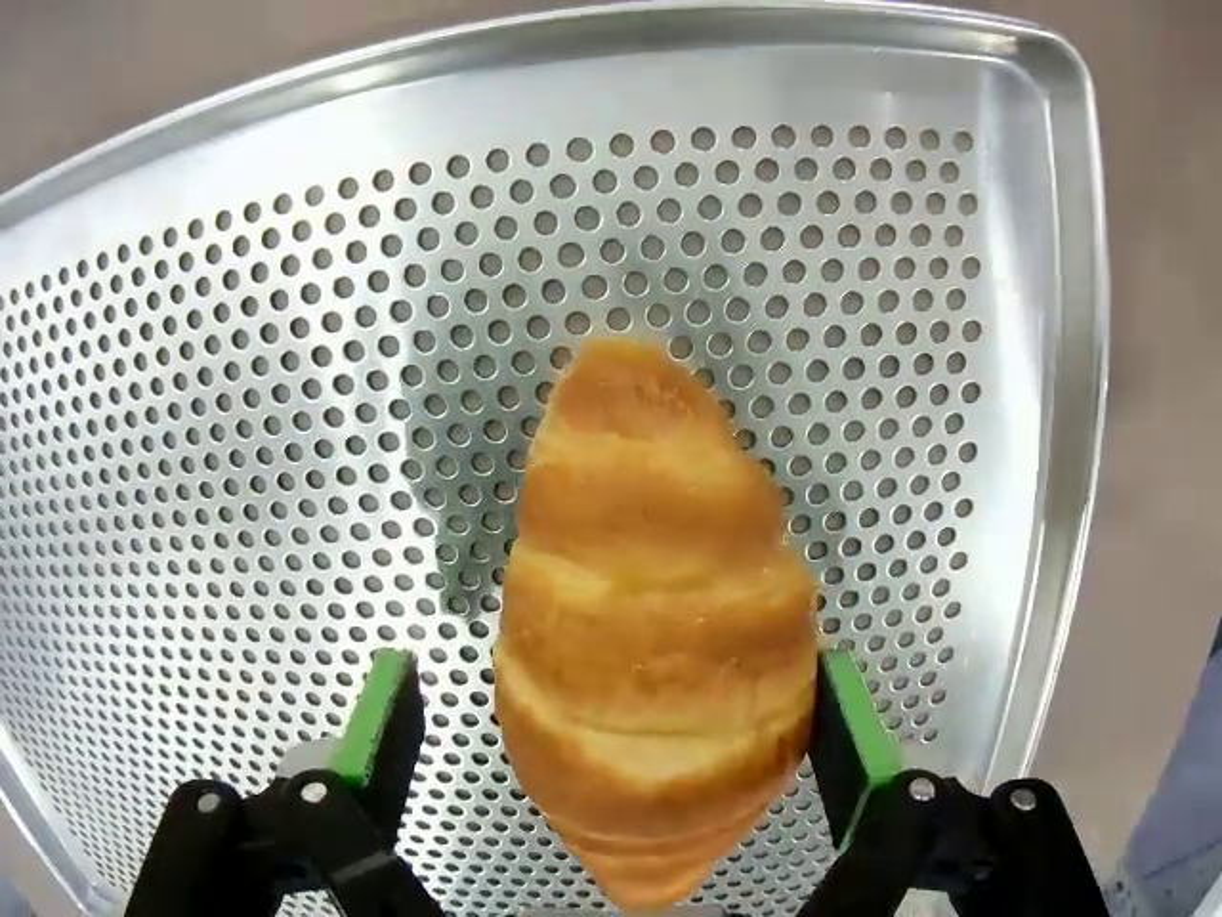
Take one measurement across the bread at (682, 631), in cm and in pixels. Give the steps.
Real span ≈ 5.9 cm
Endpoints: (503, 602), (818, 653)
Apparent span = √((818 − 503)² + (653 − 602)²) = 319 px
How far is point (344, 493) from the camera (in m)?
0.155
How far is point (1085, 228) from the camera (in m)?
0.122
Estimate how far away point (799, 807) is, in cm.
18.5
